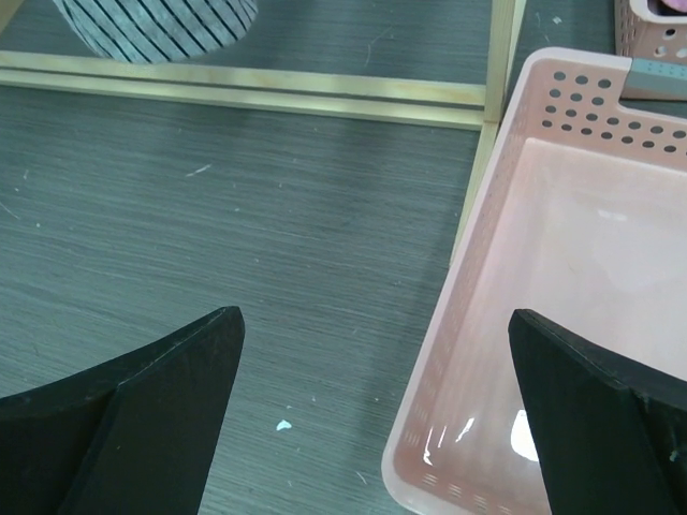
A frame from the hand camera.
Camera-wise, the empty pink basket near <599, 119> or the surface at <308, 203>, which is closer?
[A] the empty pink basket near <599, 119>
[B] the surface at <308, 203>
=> [A]
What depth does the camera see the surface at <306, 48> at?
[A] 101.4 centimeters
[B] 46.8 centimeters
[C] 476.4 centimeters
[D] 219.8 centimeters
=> [B]
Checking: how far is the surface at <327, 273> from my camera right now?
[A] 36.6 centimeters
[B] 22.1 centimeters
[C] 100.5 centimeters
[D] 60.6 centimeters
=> [A]
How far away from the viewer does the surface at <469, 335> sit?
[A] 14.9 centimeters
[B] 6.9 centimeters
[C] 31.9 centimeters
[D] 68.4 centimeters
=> [C]
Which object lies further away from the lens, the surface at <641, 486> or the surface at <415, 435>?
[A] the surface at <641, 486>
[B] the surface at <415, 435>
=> [B]
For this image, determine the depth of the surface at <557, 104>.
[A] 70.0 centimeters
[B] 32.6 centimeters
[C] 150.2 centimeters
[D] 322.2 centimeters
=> [B]
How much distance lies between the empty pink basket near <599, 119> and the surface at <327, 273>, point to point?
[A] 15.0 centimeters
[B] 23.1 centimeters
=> [B]
